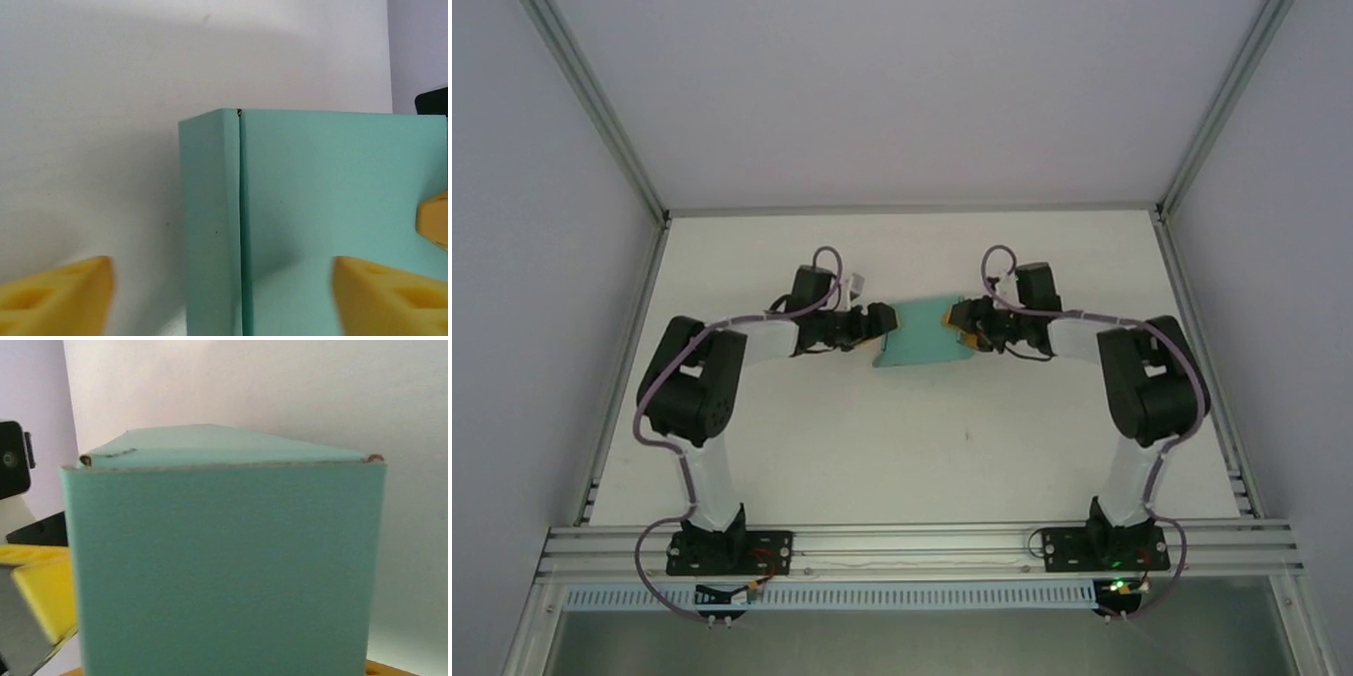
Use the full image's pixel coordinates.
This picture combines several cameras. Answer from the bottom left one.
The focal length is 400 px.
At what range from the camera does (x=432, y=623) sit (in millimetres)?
114

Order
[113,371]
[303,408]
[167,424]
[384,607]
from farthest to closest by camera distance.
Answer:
[113,371], [167,424], [303,408], [384,607]

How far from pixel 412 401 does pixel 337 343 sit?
0.038m

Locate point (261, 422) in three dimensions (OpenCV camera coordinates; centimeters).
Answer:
(1.7, -3.9, 18.2)

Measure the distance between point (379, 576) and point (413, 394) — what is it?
0.190 ft

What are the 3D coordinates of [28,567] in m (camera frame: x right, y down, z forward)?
(-0.070, 0.021, 0.142)

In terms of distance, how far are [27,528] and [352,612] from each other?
0.668ft

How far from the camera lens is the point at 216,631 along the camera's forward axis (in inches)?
2.23

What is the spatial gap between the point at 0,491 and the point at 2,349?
49.2 centimetres

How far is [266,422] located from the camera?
0.585 ft

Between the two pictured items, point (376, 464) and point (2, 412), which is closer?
point (376, 464)

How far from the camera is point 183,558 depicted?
0.054 metres

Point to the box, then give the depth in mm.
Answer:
(224,586), 55 mm

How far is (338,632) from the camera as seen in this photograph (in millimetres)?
59

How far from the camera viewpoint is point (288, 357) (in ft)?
0.525

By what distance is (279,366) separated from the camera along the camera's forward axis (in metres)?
0.166

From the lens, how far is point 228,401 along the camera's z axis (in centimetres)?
20.6

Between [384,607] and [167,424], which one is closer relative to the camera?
[384,607]
